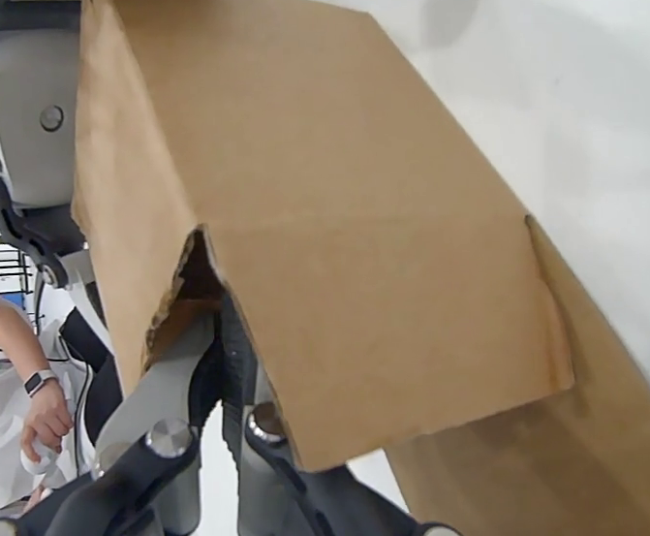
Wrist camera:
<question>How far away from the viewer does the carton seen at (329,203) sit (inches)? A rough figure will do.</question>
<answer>roughly 3 in</answer>
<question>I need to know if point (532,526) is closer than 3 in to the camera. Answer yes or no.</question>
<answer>no</answer>
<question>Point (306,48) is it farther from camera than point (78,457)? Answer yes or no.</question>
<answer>no</answer>
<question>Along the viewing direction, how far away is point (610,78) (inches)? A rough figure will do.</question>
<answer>roughly 4 in</answer>
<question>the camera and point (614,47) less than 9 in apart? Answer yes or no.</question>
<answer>yes</answer>
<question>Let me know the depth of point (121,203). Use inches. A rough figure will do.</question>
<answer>roughly 4 in</answer>
